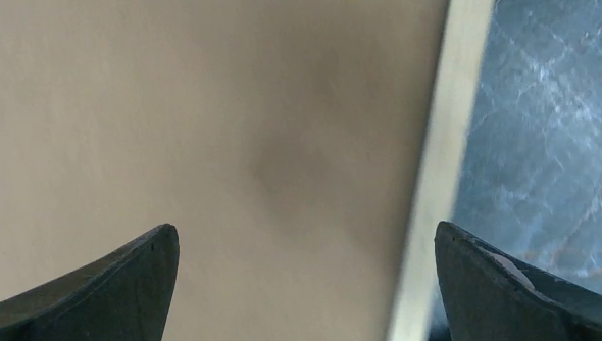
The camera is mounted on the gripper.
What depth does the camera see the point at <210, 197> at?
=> Estimated at 8.9 in.
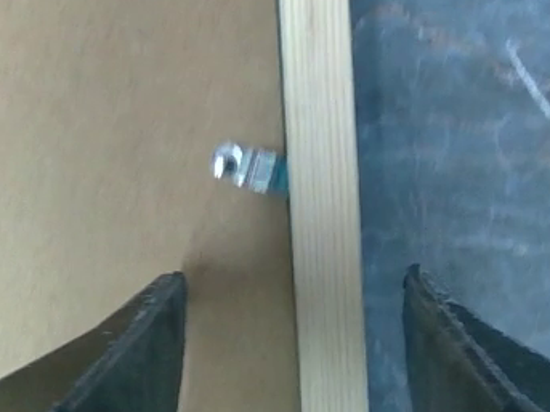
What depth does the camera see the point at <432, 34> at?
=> Estimated at 6.3 in.
